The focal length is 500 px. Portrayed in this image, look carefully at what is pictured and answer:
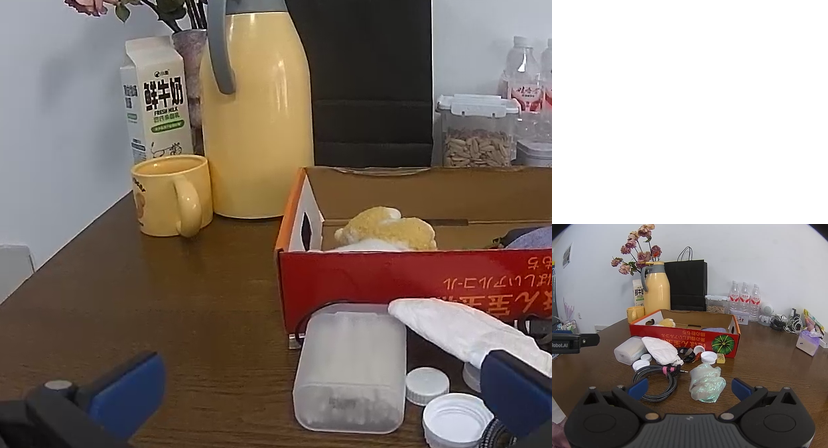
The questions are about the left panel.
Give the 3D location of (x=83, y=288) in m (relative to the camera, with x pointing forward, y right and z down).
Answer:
(0.471, -0.195, 0.063)

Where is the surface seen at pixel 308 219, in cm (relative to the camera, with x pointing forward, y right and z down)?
(48.4, 3.2, -0.4)

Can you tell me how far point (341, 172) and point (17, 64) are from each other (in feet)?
2.346

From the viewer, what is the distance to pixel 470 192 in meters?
0.537

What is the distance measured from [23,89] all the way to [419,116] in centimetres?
74.8

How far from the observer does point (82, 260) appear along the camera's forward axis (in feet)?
1.758

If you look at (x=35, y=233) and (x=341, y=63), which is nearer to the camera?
(x=341, y=63)

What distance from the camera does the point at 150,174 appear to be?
610mm

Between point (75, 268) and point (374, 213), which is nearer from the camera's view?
point (374, 213)

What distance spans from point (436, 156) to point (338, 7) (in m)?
0.267

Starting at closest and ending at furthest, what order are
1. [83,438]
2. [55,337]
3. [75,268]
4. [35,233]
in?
[83,438], [55,337], [75,268], [35,233]

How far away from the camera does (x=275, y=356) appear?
1.149 feet

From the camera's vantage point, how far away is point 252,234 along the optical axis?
56.5 cm

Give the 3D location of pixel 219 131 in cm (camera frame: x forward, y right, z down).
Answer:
(58.1, -6.7, -11.0)

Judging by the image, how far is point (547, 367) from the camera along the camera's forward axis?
0.273m

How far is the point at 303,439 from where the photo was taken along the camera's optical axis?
271mm

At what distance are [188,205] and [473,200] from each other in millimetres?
320

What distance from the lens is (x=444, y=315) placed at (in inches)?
12.23

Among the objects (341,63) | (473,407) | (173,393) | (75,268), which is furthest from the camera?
(341,63)

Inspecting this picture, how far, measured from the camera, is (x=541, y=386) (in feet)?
0.320

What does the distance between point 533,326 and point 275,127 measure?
367 millimetres

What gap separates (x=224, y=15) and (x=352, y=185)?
0.235 m

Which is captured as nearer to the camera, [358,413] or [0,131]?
[358,413]
